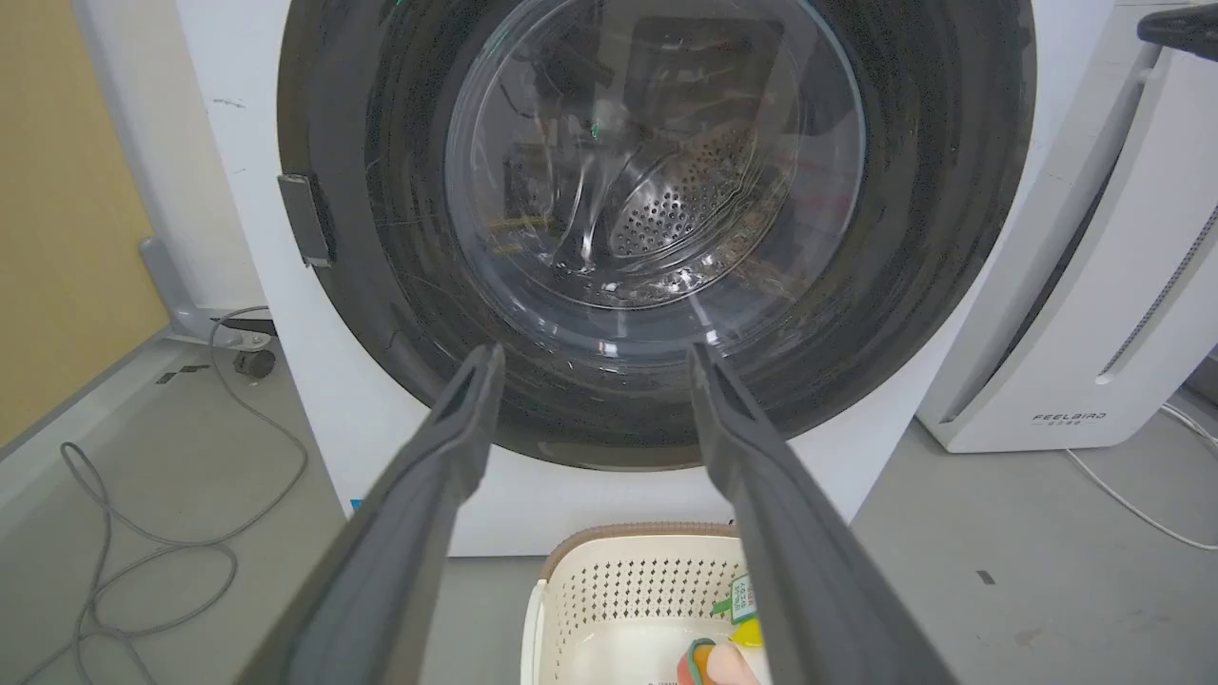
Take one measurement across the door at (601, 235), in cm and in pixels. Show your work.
True span ≈ 48.5 cm
Edge pixels: (294, 235), (997, 235)
Span in pixels = 997 − 294 = 703 px
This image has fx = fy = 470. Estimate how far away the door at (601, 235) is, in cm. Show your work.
Depth = focal length × true span / span in pixels = 470 × 48.5 / 703 = 32.4 cm
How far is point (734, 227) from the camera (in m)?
0.416
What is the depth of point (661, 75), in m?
0.339
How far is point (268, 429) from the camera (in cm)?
77.5
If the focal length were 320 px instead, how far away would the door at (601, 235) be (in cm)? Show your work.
Depth = focal length × true span / span in pixels = 320 × 48.5 / 703 = 22.1 cm
